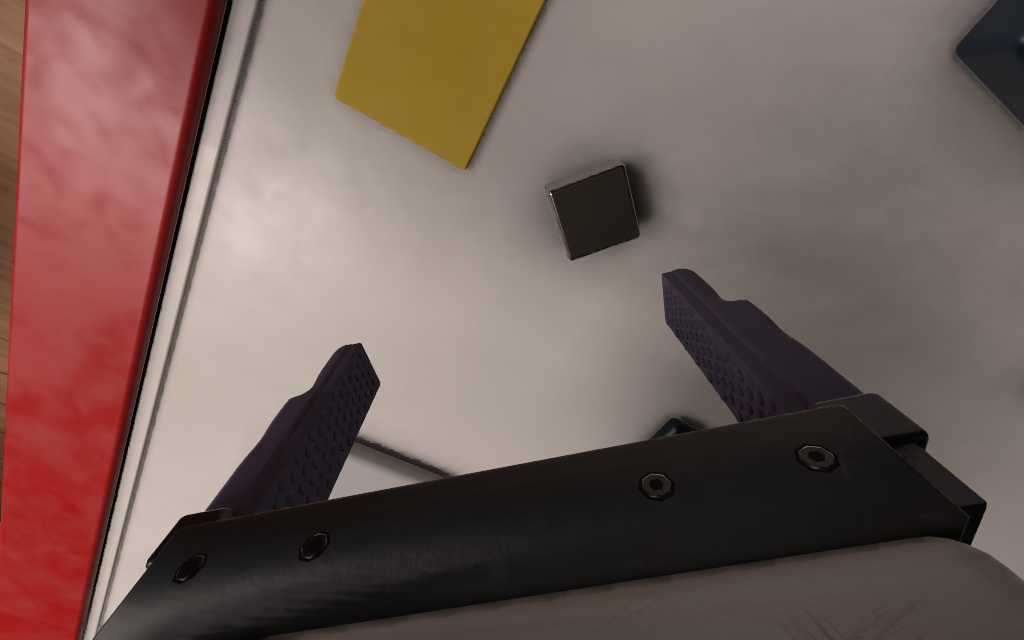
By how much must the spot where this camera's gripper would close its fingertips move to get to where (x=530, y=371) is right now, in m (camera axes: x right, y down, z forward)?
(0.016, 0.040, 0.200)

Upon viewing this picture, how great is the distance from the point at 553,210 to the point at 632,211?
1.99 inches

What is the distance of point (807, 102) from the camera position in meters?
0.260

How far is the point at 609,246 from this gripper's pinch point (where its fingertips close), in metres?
0.147

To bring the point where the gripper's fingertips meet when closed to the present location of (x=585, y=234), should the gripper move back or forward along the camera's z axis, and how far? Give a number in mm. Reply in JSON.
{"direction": "forward", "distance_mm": 116}

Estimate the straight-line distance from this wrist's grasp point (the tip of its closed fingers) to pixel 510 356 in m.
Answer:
0.195

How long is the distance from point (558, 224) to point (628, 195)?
47 mm

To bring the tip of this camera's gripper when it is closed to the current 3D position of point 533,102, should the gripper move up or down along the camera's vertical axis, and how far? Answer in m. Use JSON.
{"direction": "up", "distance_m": 0.141}

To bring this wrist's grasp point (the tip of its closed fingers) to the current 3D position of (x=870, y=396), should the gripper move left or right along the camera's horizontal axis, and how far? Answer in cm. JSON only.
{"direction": "right", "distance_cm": 6.4}

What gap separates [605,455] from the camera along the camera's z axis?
0.205ft

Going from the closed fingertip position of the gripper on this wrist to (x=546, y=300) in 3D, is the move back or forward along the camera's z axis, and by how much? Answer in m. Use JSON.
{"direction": "forward", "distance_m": 0.169}

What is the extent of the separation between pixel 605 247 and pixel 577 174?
0.051 meters

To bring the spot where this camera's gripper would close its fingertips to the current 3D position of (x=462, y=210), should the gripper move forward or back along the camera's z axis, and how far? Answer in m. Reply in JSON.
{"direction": "forward", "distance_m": 0.136}

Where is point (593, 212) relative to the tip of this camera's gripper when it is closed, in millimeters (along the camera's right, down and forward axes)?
(52, -73, 110)

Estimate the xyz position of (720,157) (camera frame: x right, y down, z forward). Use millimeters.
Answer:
(139, -108, 274)

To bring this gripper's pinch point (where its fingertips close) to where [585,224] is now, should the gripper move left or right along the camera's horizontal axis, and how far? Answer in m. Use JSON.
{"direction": "right", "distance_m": 0.048}

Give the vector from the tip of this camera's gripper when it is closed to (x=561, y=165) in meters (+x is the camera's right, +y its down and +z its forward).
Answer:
(0.033, -0.108, 0.123)

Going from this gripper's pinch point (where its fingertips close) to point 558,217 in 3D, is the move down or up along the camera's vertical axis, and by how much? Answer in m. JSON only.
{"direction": "up", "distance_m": 0.070}

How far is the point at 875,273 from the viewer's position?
0.314 m

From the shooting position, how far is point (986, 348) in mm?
347
